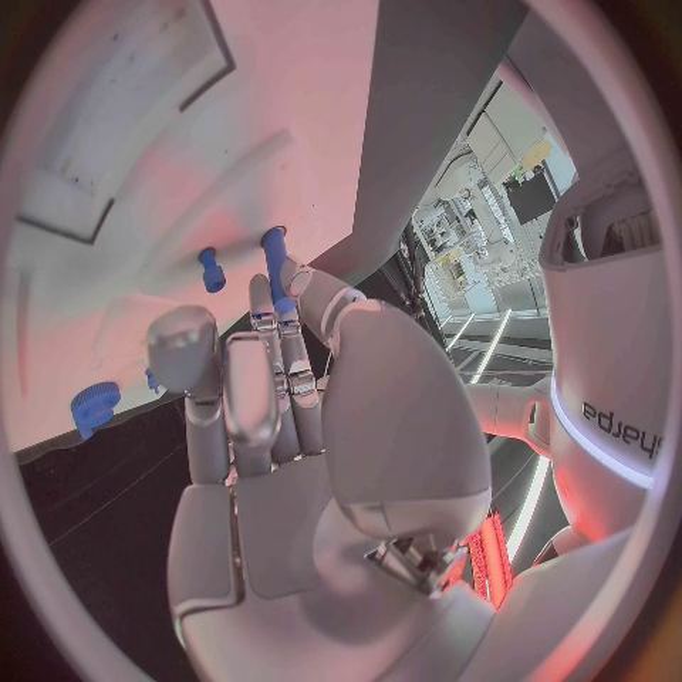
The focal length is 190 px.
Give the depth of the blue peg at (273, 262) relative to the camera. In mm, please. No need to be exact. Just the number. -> 129
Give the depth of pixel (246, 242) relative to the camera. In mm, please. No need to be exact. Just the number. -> 125
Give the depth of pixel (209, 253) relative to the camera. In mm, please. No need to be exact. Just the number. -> 101
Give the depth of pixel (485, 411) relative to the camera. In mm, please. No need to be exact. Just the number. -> 347
